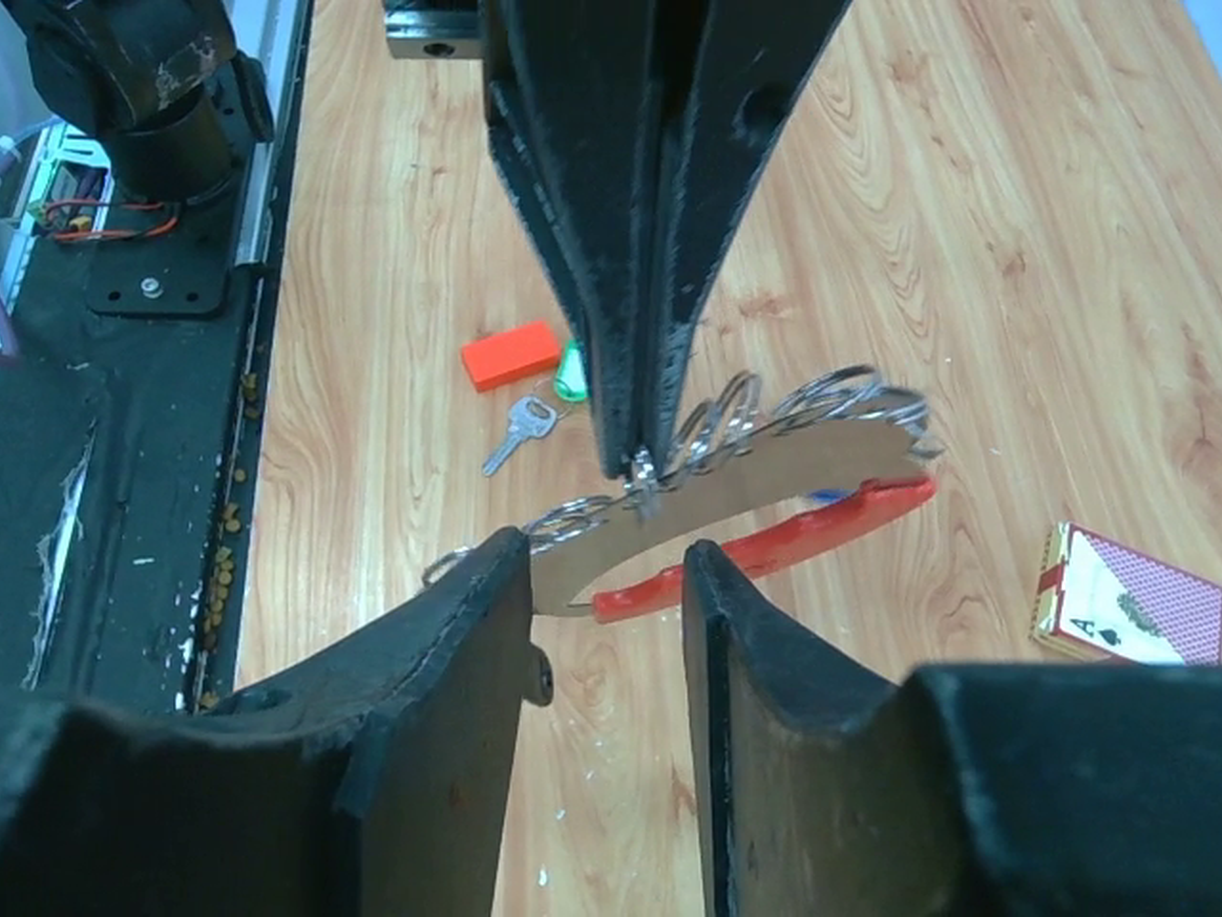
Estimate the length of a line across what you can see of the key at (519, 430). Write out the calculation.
Actual size ≈ 5.0 cm
Edge pixels: (484, 466), (547, 403)
Apparent size = sqrt((547 - 484)^2 + (466 - 403)^2) = 89 px
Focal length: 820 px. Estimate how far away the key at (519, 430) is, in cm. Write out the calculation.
Distance = focal length * actual size / apparent size = 820 * 5.0 / 89 = 46.1 cm
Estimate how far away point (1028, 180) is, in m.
0.581
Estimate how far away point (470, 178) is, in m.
0.518
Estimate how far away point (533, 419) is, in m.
0.448
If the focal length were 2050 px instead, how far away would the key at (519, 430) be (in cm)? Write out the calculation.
Distance = focal length * actual size / apparent size = 2050 * 5.0 / 89 = 115.2 cm
